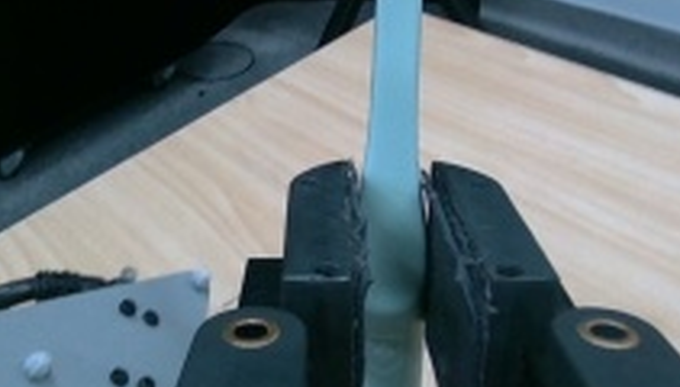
Measured in 3D, the distance from the surface at (333, 227) to the surface at (220, 272) is 0.29 m.
Relative to the camera, the surface at (333, 227) sits at a depth of 0.09 m.
The range from the camera to the surface at (211, 156) is 0.44 m.
In the real scene, the surface at (333, 20) and the surface at (584, 33) are separated by 0.57 m, point to point.
The surface at (584, 33) is at a depth of 1.58 m.
